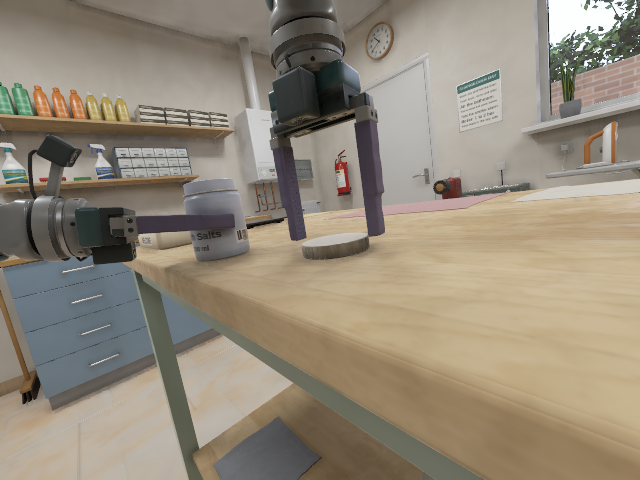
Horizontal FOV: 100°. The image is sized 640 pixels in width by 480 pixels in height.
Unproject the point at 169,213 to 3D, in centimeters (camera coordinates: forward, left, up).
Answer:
(240.6, 134.9, 23.8)

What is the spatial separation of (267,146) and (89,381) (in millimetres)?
2301

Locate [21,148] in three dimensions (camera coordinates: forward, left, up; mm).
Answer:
(1811, 2013, 617)

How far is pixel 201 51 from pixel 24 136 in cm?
160.1

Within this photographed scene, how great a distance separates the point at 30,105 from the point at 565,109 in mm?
3359

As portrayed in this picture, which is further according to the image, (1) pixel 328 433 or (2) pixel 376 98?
(2) pixel 376 98

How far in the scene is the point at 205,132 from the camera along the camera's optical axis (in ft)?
8.027

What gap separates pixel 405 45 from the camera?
2445 millimetres

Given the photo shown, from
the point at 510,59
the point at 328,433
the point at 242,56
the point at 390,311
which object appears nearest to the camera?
the point at 390,311

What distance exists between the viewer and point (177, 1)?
2.122m

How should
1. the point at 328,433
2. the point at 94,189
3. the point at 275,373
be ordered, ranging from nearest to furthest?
the point at 328,433
the point at 275,373
the point at 94,189

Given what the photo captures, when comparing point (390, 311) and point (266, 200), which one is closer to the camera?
point (390, 311)

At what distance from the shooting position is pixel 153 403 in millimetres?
1449

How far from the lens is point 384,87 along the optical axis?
8.839 ft

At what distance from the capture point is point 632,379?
0.064 meters

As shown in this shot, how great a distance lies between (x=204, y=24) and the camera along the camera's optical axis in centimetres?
242.0

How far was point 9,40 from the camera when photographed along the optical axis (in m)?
1.773

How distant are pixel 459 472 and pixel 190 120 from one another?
2.741 m

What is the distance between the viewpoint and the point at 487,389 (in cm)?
7.1

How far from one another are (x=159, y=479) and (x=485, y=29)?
323.3 centimetres

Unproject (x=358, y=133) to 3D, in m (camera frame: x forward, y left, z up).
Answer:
(0.230, -0.033, 0.091)

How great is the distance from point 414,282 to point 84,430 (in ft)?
6.318

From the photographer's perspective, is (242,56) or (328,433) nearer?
(328,433)
